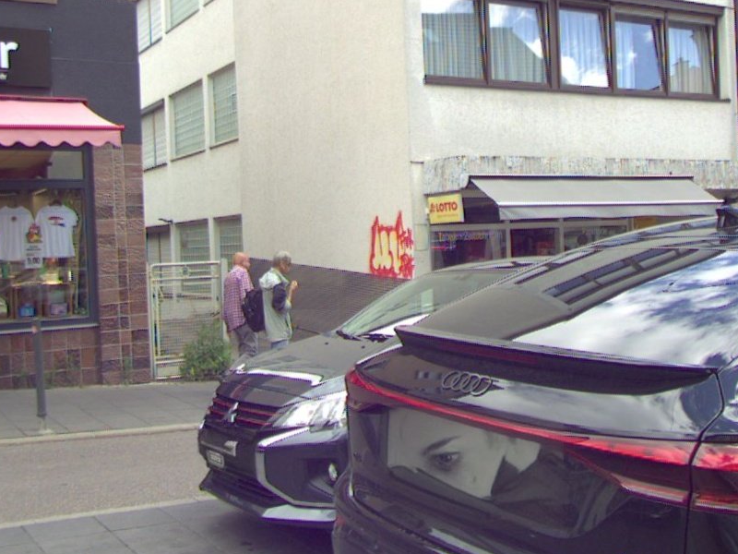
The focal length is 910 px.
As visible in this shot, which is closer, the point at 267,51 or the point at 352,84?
the point at 352,84

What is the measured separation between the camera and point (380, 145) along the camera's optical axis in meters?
14.9

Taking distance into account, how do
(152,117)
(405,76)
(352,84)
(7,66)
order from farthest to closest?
(152,117)
(352,84)
(405,76)
(7,66)

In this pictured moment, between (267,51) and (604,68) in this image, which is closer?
(604,68)

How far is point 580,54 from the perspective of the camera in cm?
1675

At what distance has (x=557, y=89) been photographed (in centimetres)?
1589

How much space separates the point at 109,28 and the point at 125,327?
3.76 metres

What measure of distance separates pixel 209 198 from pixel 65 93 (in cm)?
1143

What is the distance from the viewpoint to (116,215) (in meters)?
11.8

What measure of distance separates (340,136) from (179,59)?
980 centimetres

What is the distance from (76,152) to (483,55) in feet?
23.6

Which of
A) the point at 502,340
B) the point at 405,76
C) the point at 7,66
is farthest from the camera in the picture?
the point at 405,76

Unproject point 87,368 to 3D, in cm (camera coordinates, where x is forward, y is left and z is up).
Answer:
(1171, 365, -114)

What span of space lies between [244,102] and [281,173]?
7.73 ft

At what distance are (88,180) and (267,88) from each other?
7.56 m

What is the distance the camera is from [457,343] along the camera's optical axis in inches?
97.9

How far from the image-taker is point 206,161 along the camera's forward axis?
890 inches

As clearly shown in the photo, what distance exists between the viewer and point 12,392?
10394 mm

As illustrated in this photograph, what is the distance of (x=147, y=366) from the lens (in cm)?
1214

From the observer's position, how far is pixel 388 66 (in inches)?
571

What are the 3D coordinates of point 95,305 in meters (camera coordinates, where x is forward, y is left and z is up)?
(11.68, 3.55, -0.35)

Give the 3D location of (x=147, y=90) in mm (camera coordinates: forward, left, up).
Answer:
(26399, 6533, 5254)
